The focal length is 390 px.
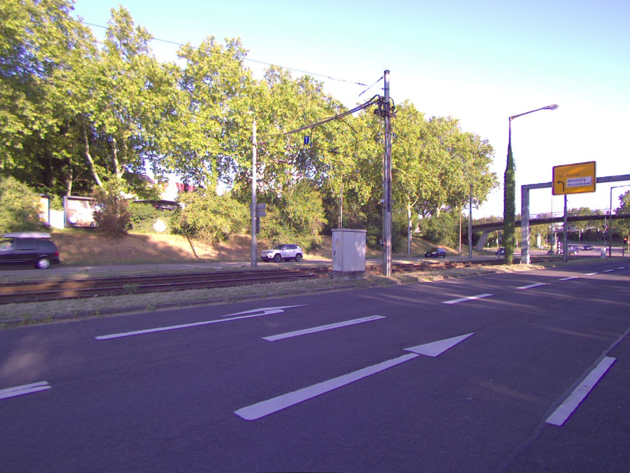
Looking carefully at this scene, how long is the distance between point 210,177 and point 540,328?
121ft

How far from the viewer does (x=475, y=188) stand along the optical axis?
2884 inches

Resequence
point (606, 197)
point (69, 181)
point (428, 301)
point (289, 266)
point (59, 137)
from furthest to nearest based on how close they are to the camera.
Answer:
point (606, 197), point (69, 181), point (59, 137), point (289, 266), point (428, 301)

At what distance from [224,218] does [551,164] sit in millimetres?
27217

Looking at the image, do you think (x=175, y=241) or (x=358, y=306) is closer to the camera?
(x=358, y=306)

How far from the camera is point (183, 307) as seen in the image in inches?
329

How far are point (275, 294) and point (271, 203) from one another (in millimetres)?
37937

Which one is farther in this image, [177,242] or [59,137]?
[177,242]

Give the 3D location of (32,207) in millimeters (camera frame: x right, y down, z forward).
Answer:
(-20476, -1999, 27537)

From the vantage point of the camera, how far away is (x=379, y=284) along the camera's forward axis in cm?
1382

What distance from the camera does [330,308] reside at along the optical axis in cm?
869

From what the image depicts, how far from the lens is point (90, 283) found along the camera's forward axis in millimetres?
12978

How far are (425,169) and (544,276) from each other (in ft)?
158

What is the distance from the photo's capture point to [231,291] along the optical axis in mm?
9800

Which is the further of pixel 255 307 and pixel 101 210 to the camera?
pixel 101 210

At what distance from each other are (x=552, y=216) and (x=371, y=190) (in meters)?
33.2

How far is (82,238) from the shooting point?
3164 centimetres

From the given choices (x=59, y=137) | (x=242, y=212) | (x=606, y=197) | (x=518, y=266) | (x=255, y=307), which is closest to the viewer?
(x=255, y=307)

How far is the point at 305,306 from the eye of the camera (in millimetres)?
8834

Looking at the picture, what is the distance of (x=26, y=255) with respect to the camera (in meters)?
21.6

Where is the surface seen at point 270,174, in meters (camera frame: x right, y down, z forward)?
(-6.04, -7.96, 52.18)

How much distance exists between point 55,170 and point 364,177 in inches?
1514

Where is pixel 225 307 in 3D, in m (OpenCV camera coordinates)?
(-1.99, 1.50, 8.49)
